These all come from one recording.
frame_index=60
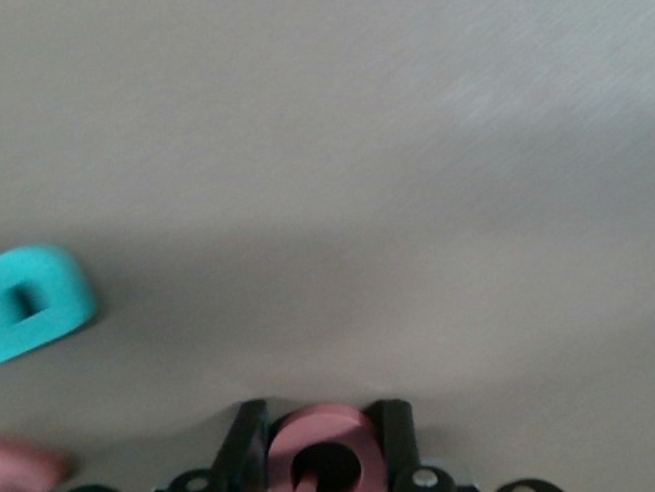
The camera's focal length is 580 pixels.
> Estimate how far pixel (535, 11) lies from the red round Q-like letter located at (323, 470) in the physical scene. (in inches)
5.2 inches
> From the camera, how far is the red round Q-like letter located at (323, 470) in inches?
6.1 inches
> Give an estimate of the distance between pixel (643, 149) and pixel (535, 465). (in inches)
3.5 inches
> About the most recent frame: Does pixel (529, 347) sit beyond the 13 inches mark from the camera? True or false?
false
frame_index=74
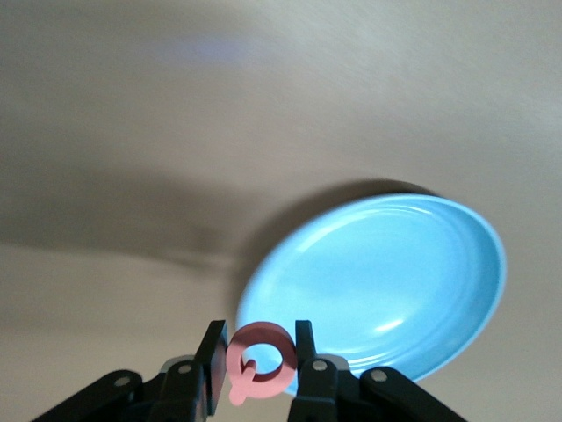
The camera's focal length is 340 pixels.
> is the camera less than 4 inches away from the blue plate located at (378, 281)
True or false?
false
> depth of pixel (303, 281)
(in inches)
9.4 inches
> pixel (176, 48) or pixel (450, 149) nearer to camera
pixel (176, 48)
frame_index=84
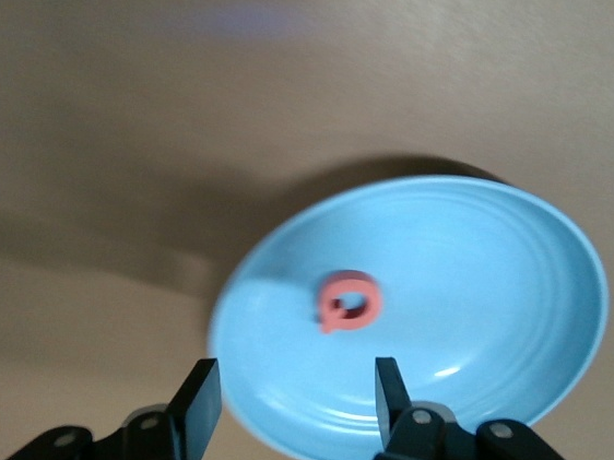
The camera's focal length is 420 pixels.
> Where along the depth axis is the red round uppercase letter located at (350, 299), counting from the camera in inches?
8.3 inches
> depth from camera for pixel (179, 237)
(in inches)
7.8 inches
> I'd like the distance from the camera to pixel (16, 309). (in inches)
8.6 inches
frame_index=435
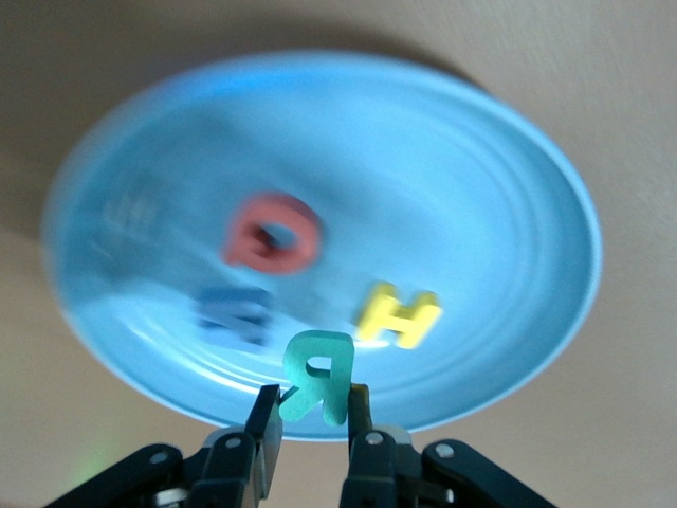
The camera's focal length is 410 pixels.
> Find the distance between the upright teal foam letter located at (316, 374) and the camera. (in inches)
5.7 inches
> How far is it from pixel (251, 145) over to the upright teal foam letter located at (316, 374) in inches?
3.1 inches
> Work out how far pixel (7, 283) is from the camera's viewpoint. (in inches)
6.8 inches
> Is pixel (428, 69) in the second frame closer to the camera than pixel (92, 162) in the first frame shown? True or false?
false
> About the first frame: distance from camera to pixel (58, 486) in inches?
6.4 inches
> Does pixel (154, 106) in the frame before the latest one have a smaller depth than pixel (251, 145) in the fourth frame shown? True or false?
false
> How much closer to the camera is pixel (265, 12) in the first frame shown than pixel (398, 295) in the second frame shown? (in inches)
4.7 inches
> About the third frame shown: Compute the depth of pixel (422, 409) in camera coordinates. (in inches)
4.5 inches
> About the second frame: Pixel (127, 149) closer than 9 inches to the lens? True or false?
true
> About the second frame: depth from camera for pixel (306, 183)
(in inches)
8.2 inches
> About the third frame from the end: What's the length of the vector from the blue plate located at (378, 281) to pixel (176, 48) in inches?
7.9 inches
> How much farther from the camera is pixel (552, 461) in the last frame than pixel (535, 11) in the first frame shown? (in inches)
6.3 inches
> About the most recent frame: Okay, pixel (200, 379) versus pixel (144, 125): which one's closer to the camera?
pixel (144, 125)
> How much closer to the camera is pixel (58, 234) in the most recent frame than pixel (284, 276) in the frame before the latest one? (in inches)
3.0 inches
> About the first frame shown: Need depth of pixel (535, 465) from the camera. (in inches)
6.1 inches
